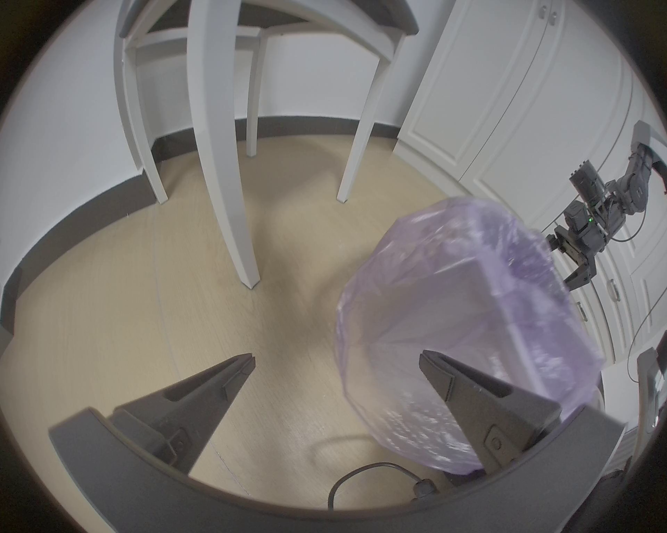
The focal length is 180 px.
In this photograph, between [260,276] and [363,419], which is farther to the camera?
[260,276]

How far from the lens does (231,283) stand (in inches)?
11.59

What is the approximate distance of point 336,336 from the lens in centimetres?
28.8

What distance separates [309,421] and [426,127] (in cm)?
108.3

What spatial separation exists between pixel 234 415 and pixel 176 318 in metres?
0.180

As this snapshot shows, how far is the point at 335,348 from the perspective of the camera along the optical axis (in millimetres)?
279

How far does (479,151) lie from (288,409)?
98.7 centimetres

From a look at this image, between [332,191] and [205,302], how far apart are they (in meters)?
0.429

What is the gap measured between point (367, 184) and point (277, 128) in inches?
18.54

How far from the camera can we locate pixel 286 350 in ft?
0.853

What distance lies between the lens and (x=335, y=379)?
9.90 inches

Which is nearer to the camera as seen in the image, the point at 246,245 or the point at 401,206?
the point at 246,245

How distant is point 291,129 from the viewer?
66.7 cm

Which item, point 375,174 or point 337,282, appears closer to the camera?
point 337,282

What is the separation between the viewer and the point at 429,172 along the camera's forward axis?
0.755 meters

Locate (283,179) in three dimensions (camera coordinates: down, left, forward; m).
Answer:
(-0.260, 0.147, 0.488)

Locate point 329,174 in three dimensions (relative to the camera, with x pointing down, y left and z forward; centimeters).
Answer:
(-31.0, 1.7, 55.8)

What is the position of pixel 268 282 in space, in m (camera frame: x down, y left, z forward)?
(0.025, 0.118, 0.313)

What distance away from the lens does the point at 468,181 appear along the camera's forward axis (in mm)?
616

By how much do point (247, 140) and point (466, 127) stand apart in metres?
0.841

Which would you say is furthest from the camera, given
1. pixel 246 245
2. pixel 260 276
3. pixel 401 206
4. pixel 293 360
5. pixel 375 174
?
pixel 375 174

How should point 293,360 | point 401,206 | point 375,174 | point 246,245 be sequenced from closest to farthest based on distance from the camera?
point 246,245 < point 293,360 < point 401,206 < point 375,174

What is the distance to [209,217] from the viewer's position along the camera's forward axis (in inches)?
14.06
